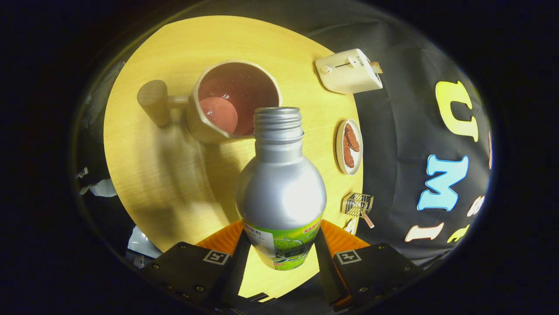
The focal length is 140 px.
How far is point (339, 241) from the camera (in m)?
0.091
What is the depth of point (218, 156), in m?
0.206
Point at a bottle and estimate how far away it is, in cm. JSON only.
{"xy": [280, 202], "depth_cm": 7.6}
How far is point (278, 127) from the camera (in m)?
0.074
